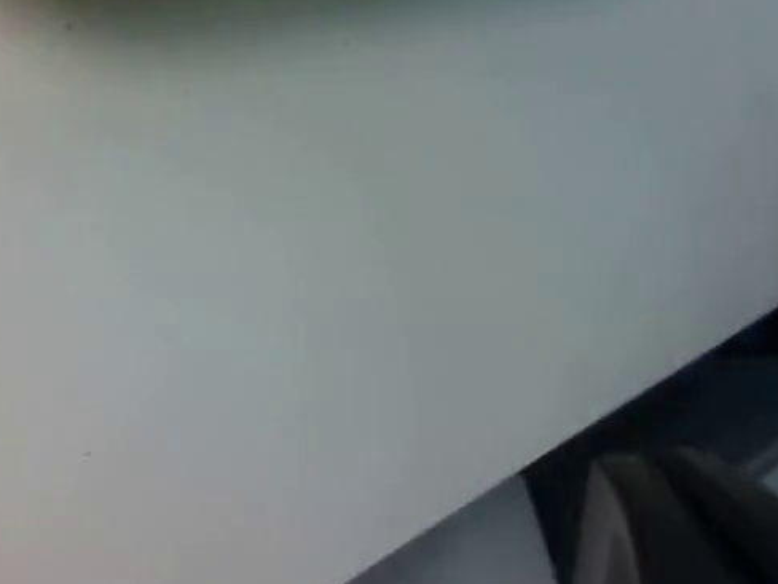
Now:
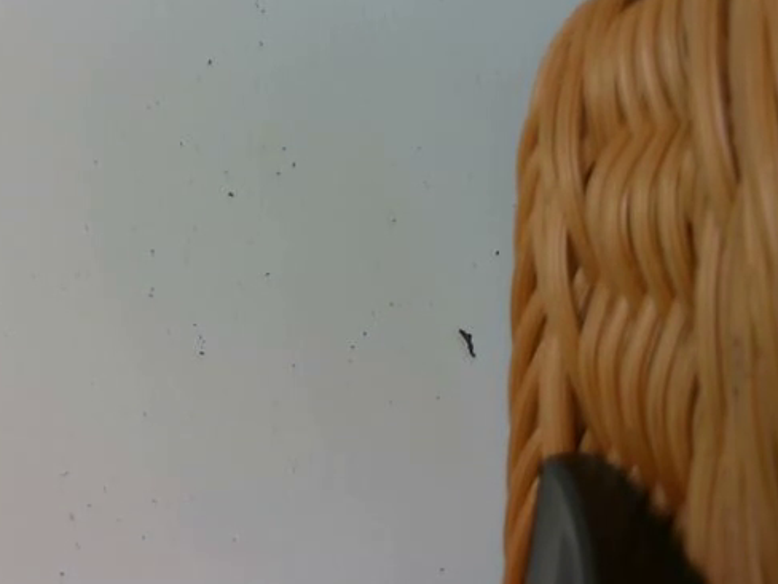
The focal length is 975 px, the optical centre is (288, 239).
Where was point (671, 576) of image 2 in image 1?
on the gripper
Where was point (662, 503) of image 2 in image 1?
on the gripper
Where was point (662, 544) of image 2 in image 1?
on the gripper
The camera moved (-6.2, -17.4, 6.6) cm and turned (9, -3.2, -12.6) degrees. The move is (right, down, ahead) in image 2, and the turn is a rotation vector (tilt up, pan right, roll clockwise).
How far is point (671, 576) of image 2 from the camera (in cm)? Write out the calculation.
Match in image 1: it moves with the camera, so can't triangulate
Depth ≈ 8.8 cm
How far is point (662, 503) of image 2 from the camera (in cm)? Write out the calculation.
Match in image 1: it moves with the camera, so can't triangulate
Depth ≈ 9.7 cm
